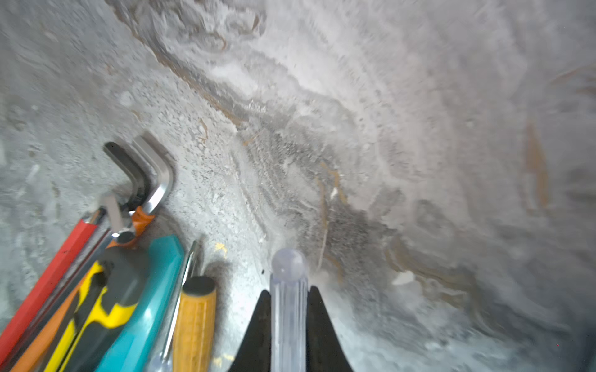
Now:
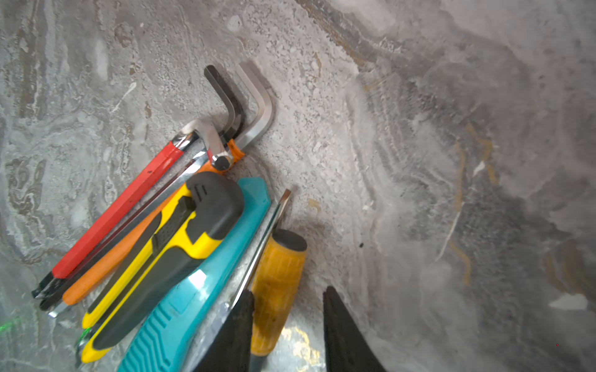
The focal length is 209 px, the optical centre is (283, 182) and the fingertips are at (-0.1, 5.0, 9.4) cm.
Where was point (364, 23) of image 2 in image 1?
[235, 90]
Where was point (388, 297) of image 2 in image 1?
[289, 308]
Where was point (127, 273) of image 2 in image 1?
[56, 356]
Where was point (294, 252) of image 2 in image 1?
[201, 297]
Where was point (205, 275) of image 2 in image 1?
[134, 334]
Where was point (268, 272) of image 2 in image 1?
[182, 320]
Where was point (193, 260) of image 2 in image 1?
[112, 330]
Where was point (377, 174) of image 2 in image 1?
[264, 212]
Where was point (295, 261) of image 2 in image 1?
[203, 305]
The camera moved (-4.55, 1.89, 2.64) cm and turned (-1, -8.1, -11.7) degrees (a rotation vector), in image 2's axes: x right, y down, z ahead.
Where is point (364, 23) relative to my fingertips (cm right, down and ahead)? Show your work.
Same point in image 1: (235, 90)
Lens distortion: small
Corrected for the turn = (235, 90) rotated by (1, 8.1, 11.7) degrees = (285, 82)
Parallax in x = 285 - 364 = -79 px
Pixels from centre = 285 - 283 = 2 px
Depth = (focal length * move right - pixels from centre * move ahead) / parallax = (209 * (-4.55) - 2 * 2.64) / (-79) = (-950.95 - 5.28) / (-79) = -956.23 / (-79) = 12.1 cm
Right of the camera: about 4.8 cm
Down from the camera: about -8.7 cm
From the fingertips = (right, down, depth) - fingertips = (4.8, -8.7, 12.1) - (-0.1, 5.0, 9.4) = (4.9, -13.7, 2.7) cm
Between the fingers? no
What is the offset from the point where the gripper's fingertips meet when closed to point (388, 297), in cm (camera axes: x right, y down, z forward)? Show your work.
Same point in image 1: (289, 308)
Lens distortion: small
Corrected for the turn = (289, 308) rotated by (1, 8.1, 11.7) degrees = (293, 305)
Parallax in x = 293 - 388 = -95 px
Pixels from centre = 293 - 283 = 10 px
Depth = (focal length * move right - pixels from centre * move ahead) / parallax = (209 * (-4.55) - 10 * 2.64) / (-95) = (-950.95 - 26.4) / (-95) = -977.35 / (-95) = 10.3 cm
Right of the camera: about 5.2 cm
Down from the camera: about 5.3 cm
From the fingertips = (right, down, depth) - fingertips = (5.2, 5.3, 10.3) - (-0.1, 5.0, 9.4) = (5.3, 0.3, 0.9) cm
Between the fingers? no
